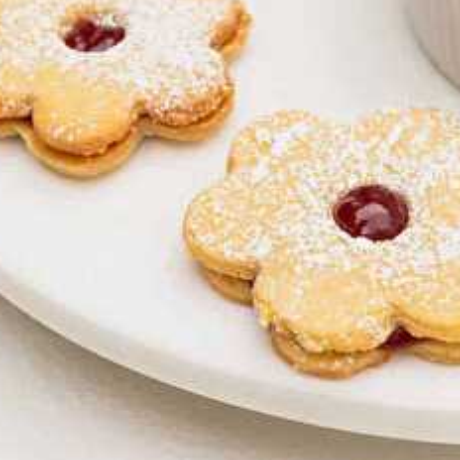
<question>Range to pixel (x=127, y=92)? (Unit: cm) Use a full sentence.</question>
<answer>Measured from the camera, pixel (x=127, y=92) is 45.6 centimeters away.</answer>
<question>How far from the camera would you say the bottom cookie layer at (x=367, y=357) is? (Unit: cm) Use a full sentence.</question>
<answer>From the viewpoint of this photo, the bottom cookie layer at (x=367, y=357) is 41.4 centimeters away.</answer>
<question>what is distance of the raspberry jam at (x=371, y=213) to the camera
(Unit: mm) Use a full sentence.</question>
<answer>In this image, the depth of the raspberry jam at (x=371, y=213) is roughly 433 millimeters.</answer>
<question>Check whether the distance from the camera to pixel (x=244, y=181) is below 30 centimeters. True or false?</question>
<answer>False.</answer>
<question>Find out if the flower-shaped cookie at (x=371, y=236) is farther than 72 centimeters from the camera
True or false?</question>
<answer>False.</answer>
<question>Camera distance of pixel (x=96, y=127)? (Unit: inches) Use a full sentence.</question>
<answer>The z-distance from the camera to pixel (x=96, y=127) is 17.7 inches.</answer>
